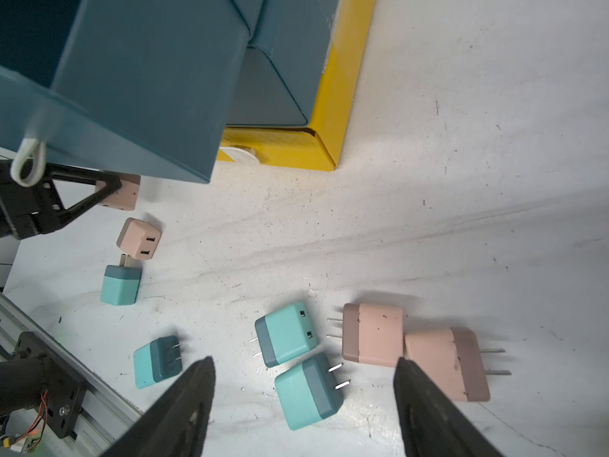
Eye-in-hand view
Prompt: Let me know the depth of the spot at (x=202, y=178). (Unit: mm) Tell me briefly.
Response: It's about 115 millimeters away.

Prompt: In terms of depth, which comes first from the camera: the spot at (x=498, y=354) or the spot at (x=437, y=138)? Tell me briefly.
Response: The spot at (x=498, y=354) is the nearer one.

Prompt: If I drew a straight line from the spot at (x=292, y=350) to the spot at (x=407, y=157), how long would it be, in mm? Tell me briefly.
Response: Estimated: 193 millimeters.

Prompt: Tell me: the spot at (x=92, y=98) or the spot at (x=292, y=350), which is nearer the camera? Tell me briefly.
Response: The closer one is the spot at (x=92, y=98).

